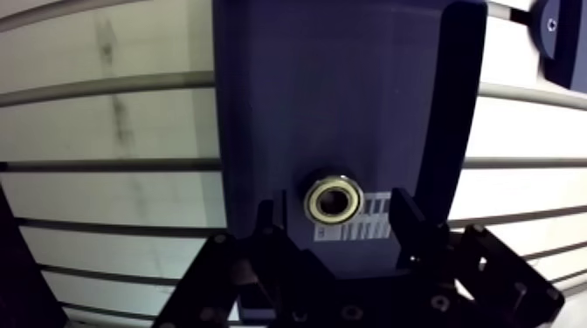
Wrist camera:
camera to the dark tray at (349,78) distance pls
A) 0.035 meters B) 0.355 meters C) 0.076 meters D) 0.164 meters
D
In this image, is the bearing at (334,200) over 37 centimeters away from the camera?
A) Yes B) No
B
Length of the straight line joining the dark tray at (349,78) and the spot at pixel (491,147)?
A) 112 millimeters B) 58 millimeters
A
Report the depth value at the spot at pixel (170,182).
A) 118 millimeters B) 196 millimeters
B
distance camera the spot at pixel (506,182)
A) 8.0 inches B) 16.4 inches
A
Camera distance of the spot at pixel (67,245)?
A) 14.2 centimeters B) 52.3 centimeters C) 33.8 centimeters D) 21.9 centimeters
D
